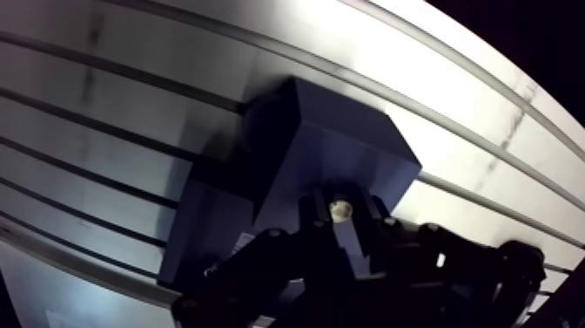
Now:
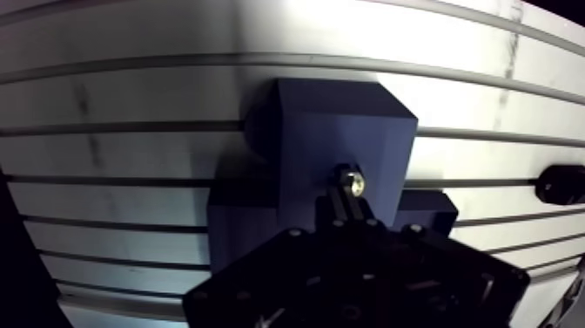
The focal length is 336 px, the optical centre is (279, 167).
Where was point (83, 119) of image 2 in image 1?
[90, 49]
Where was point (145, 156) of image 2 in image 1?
[138, 109]
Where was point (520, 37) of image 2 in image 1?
[525, 115]
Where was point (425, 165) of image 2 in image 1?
[402, 204]
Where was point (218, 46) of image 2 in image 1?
[254, 25]
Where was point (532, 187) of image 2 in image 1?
hidden
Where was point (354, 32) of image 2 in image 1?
[384, 59]
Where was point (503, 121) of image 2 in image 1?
[485, 186]
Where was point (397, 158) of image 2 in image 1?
[395, 186]
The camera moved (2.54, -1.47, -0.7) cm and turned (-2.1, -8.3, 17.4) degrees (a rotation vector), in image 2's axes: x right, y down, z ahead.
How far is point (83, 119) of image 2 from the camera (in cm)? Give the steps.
Same point in image 1: (90, 49)
Lens distortion: too large to triangulate
Estimated depth ≈ 23.0 cm
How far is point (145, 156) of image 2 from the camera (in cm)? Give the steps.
Same point in image 1: (138, 109)
Lens distortion: too large to triangulate
Estimated depth ≈ 25.1 cm
